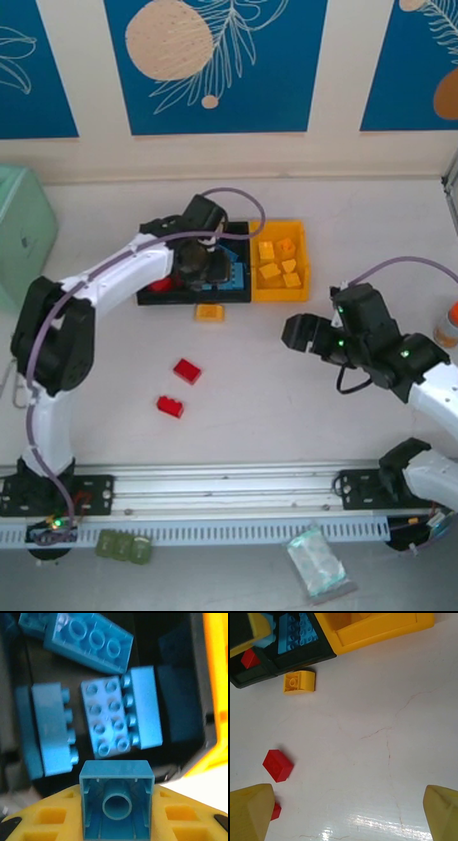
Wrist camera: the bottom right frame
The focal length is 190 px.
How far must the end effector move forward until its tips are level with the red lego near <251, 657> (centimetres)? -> 29.4 cm
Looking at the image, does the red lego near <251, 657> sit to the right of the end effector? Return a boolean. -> False
